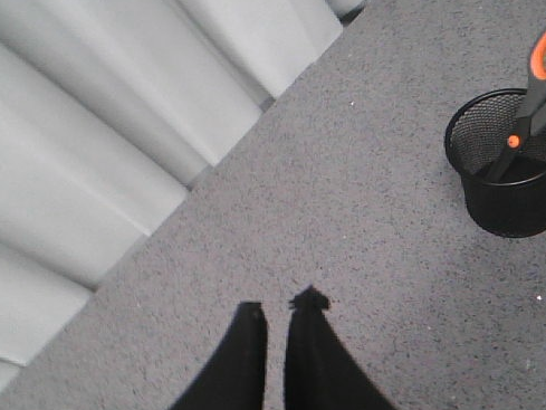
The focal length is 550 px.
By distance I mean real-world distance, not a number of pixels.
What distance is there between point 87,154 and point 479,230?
369 millimetres

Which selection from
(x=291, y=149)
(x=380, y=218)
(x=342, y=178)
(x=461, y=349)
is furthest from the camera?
(x=291, y=149)

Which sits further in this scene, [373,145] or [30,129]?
[373,145]

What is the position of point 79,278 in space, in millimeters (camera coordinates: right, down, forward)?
(-221, 84, 639)

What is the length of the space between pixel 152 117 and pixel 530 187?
0.374 m

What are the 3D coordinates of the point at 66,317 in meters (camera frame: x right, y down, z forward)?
(-0.230, 0.125, 0.623)

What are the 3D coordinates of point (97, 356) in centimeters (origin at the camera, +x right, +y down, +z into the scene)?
(-18.3, 15.8, 58.7)

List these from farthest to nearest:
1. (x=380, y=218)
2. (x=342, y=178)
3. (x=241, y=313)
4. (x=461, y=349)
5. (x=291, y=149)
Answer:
(x=291, y=149), (x=342, y=178), (x=380, y=218), (x=461, y=349), (x=241, y=313)

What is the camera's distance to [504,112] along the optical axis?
442 mm

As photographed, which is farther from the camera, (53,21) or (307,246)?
(307,246)

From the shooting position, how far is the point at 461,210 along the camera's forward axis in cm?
50.3

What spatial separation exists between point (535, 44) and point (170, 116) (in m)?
0.352

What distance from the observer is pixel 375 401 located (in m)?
0.078

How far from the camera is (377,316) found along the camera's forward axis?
487 millimetres

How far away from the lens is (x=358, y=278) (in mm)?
512

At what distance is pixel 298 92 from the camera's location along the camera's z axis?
65.8 centimetres

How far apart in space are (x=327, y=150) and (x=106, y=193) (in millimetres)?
237

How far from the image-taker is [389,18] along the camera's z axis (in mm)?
658

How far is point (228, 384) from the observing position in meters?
0.081

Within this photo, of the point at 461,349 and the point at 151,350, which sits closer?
the point at 461,349

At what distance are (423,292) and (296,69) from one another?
31.9cm

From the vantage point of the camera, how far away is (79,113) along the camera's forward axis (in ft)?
1.682

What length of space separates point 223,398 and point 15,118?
448 millimetres
